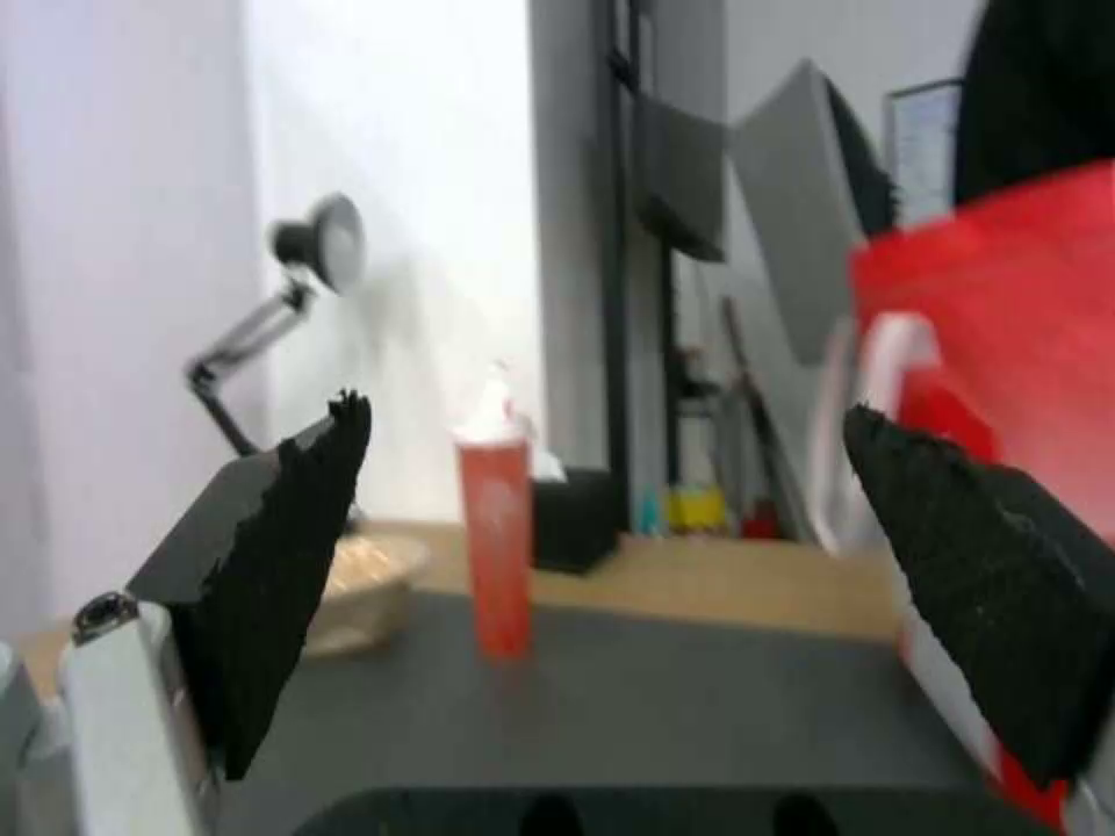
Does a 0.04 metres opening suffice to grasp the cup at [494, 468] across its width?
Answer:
no
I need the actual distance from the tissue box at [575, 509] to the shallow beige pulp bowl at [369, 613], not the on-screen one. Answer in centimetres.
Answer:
29
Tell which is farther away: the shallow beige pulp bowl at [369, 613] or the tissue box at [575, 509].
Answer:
tissue box
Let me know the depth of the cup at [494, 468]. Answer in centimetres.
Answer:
56
